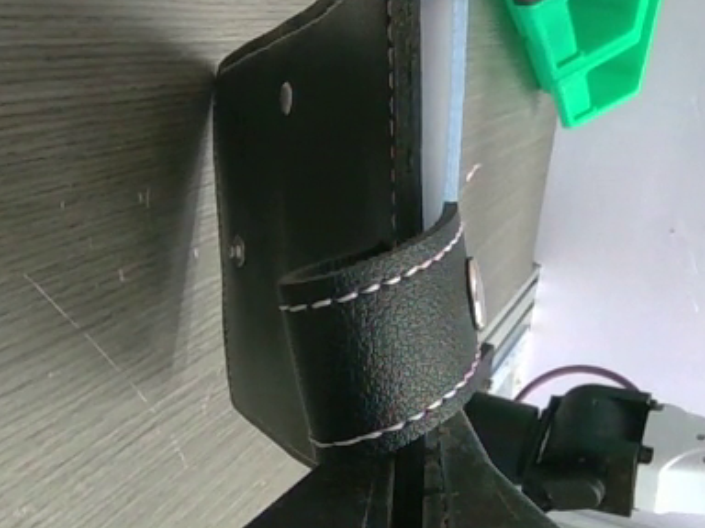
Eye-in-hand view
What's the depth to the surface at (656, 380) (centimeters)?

around 82.9 centimeters

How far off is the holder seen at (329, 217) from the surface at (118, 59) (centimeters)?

around 9.7 centimeters

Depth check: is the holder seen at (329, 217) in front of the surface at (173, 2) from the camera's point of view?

yes

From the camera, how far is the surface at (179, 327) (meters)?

around 0.253 meters

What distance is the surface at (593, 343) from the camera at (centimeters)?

around 84.9 centimeters

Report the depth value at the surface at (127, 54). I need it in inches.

around 8.1 inches

